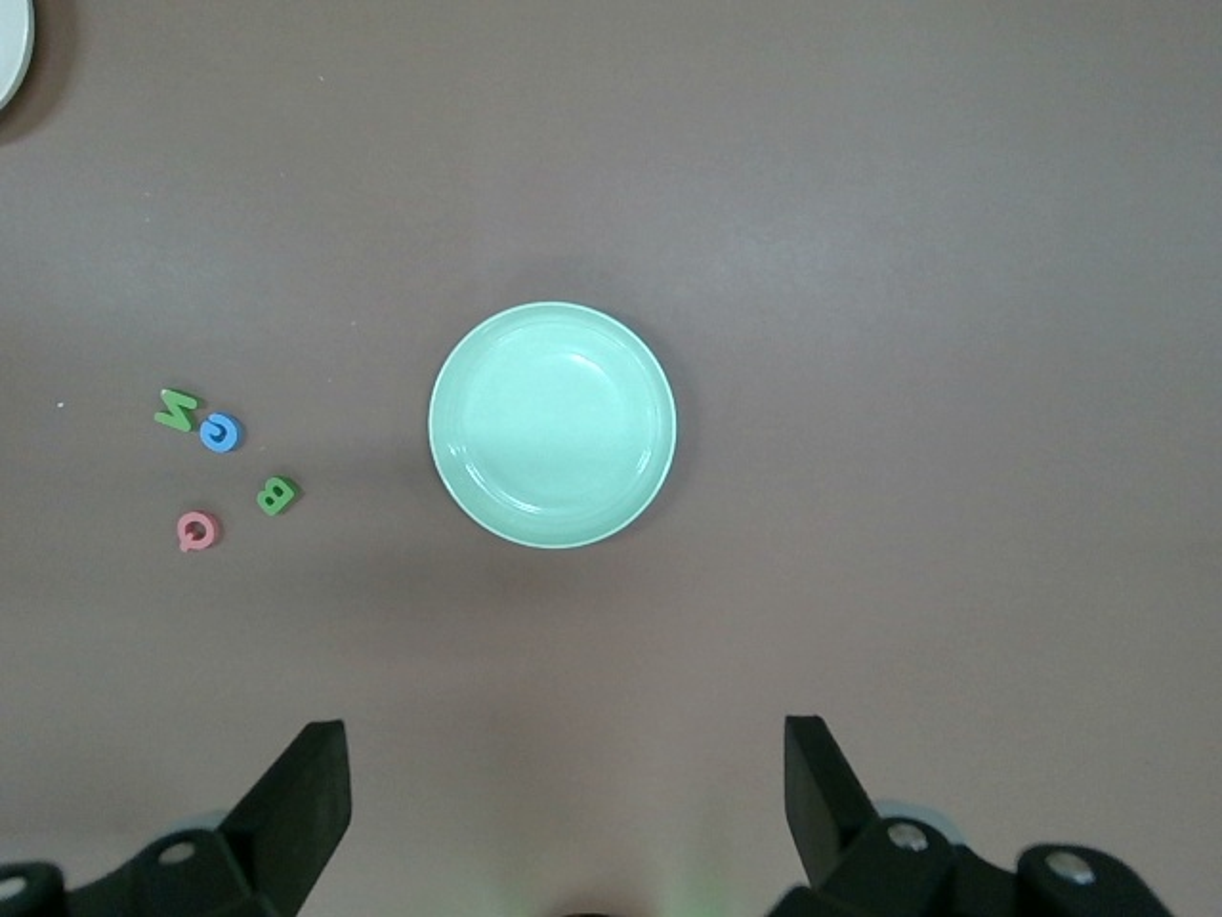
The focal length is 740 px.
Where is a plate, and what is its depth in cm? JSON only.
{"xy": [554, 402], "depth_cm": 61.1}
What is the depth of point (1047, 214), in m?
0.578
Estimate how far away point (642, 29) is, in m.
0.567
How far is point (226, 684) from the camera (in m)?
0.661
